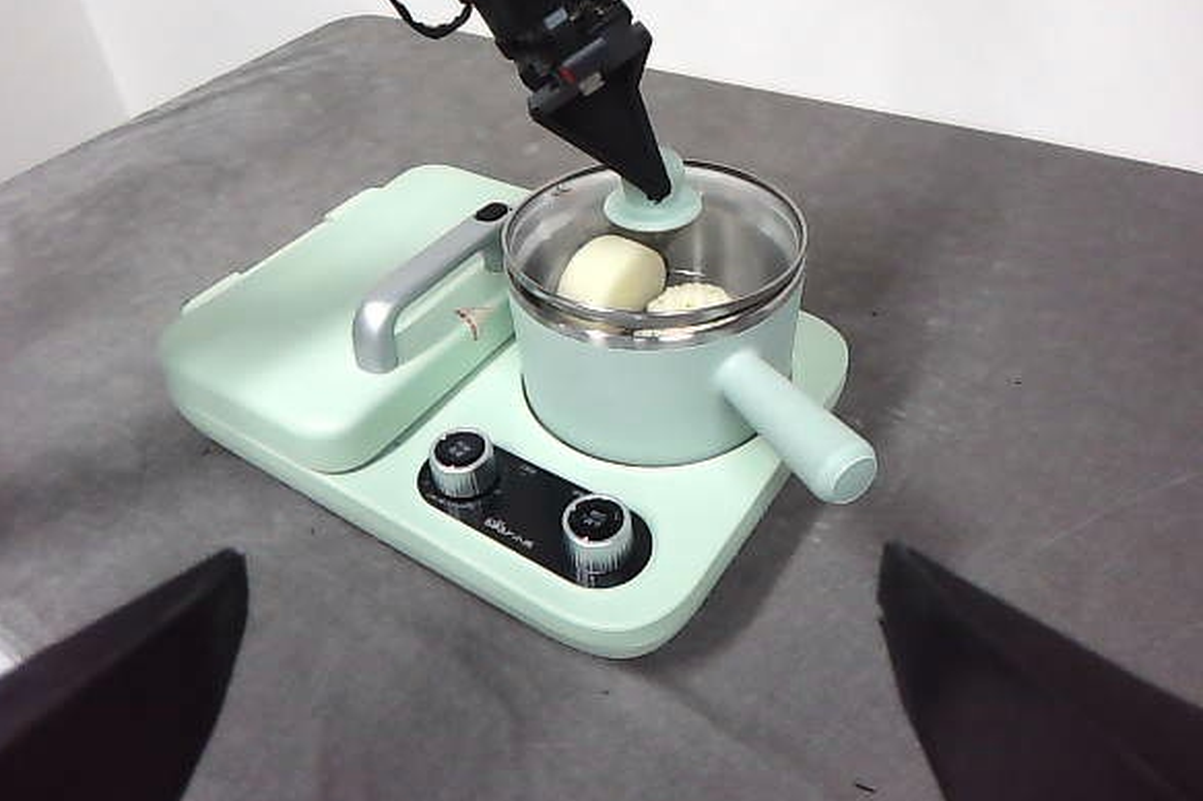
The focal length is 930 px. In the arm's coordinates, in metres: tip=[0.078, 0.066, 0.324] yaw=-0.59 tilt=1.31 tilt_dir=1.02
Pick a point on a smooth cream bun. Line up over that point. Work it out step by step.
Smooth cream bun: pixel (609, 271)
Going straight down, the gripper lands: below the image
Error right in the image: about 0.004 m
Error up in the image: about 0.342 m
Image right, in the arm's axes = (cos(yaw), sin(yaw)) = (cos(-0.59), sin(-0.59)) = (0.831, -0.556)
Image up, in the arm's axes = (-sin(yaw), cos(yaw)) = (0.556, 0.831)
Move = error right * image right + error up * image up = 0.004 * (0.831, -0.556) + 0.342 * (0.556, 0.831) = (0.193, 0.282) m
New position = tip + move = (0.078, 0.066) + (0.193, 0.282) = (0.271, 0.348) m
Distance to move = sqrt(0.193^2 + 0.282^2) = 0.342 m
Lined up before the move (within 0.02 m)? 0.342 >= 0.02, so no
